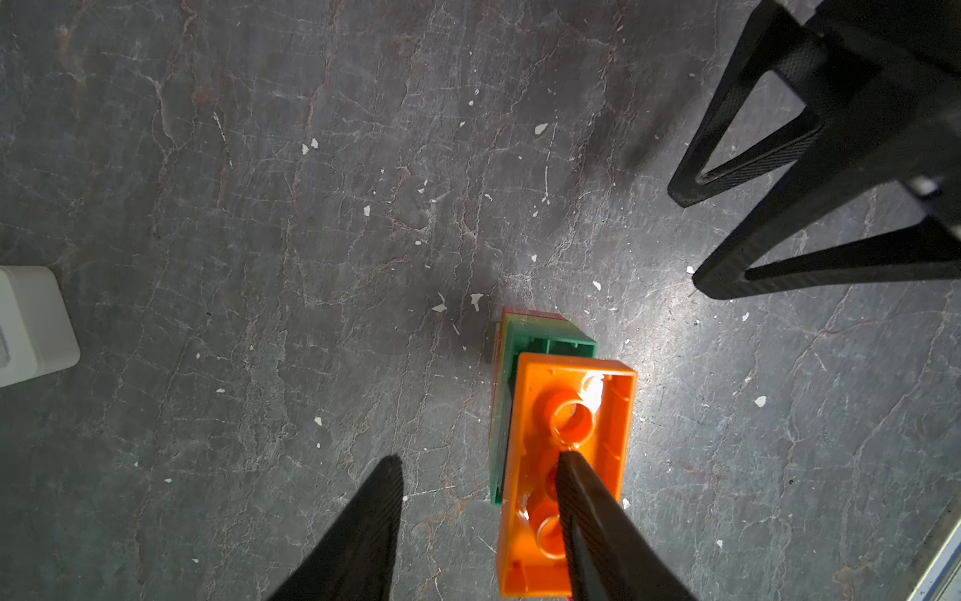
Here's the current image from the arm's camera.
Query: how far r the fingers from the orange oblong plastic brick located at (572, 393)
Result: 3.5 centimetres
